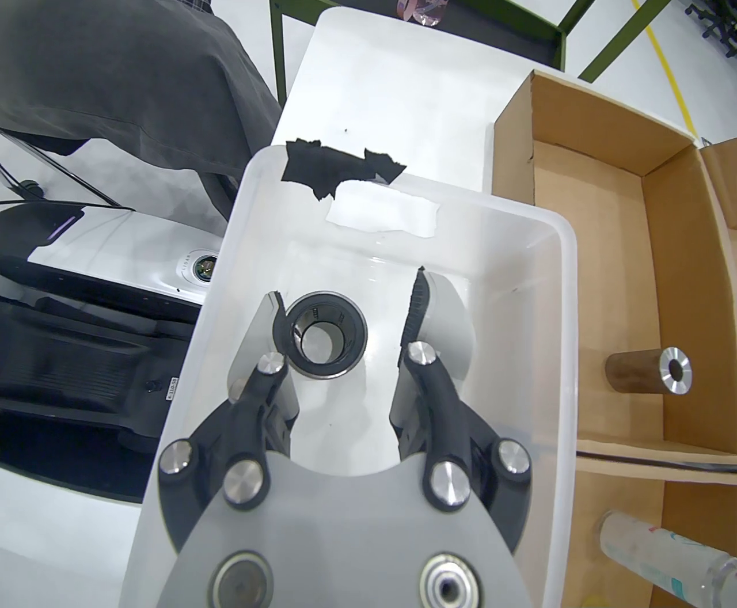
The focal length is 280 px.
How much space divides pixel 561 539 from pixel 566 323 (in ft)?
0.352

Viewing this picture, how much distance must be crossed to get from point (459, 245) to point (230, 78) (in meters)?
0.324

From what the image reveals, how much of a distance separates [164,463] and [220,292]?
8.1cm

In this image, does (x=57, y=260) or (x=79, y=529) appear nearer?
(x=79, y=529)

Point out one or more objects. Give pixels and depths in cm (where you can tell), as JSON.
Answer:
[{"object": "bearing ring", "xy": [325, 339]}, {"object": "white bin", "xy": [397, 182], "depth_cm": 16.0}]

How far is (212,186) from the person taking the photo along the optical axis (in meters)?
0.425

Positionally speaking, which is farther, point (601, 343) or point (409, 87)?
point (409, 87)

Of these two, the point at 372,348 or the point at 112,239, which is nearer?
the point at 372,348

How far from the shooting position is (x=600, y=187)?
0.298 m

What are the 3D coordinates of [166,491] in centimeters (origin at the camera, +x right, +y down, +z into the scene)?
(-4.5, 4.6, 6.0)

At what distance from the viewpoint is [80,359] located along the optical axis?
444mm

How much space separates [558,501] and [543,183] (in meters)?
0.294

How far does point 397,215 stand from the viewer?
18.7cm

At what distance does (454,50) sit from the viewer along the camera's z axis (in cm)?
32.9

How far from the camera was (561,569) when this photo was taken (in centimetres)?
11.7

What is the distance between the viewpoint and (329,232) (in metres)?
0.226

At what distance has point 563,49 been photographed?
59.9cm

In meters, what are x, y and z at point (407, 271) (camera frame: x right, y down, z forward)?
(0.042, -0.019, 0.249)
